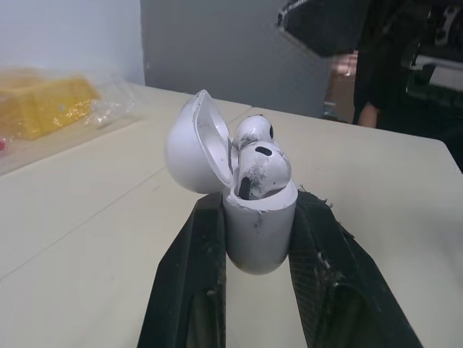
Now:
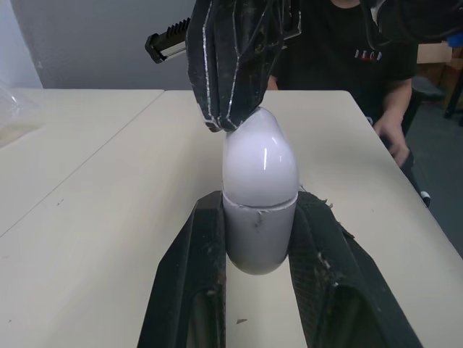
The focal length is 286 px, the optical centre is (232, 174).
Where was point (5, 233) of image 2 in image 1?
[113, 204]
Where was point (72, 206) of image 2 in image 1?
[167, 195]
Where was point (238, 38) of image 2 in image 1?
moved
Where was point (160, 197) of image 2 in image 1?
hidden
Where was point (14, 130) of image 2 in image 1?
[123, 118]
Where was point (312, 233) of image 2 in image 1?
on the gripper
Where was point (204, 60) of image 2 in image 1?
moved
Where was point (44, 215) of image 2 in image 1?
[143, 197]
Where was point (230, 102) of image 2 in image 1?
moved
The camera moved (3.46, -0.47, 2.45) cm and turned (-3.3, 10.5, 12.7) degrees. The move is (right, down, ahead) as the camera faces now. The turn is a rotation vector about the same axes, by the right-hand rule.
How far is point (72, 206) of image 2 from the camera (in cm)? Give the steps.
Match in image 1: (167, 195)
Lens distortion: small
Without the rotation = (167, 195) rotated by (3.3, -10.5, -12.7) degrees = (115, 200)
Parallax in x = 115 - 72 = 43 px
Pixels from centre = 115 - 232 = -117 px
Depth = (focal length · move right - pixels from centre · move ahead) / parallax = (286 · 3.46 - (-117) · 2.45) / 43 = (989.56 - (-286.65)) / 43 = 1276.21 / 43 = 29.7 cm
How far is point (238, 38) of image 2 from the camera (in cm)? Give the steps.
Match in image 1: it moved, so can't triangulate
Estimated depth ≈ 7.4 cm
